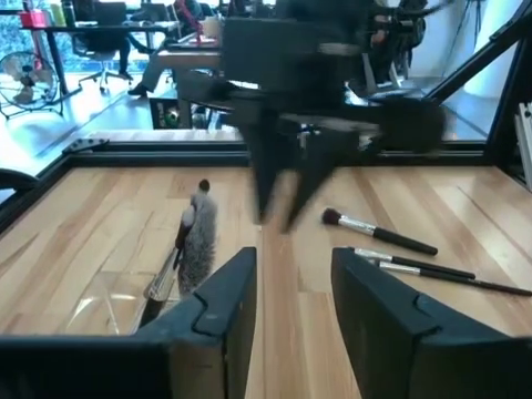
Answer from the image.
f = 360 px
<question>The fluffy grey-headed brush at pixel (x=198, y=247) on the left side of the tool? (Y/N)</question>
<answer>Y.</answer>
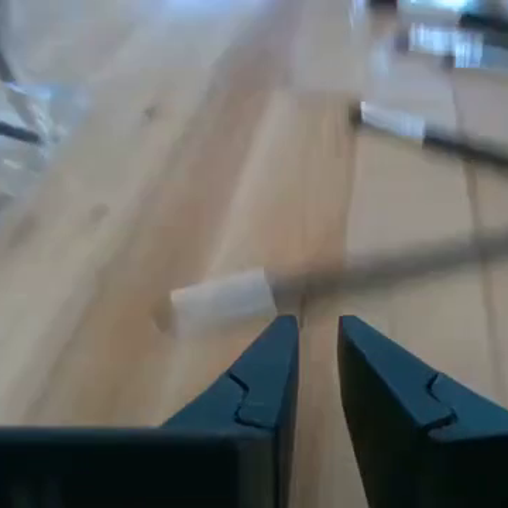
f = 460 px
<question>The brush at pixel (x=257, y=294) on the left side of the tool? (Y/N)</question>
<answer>Y.</answer>
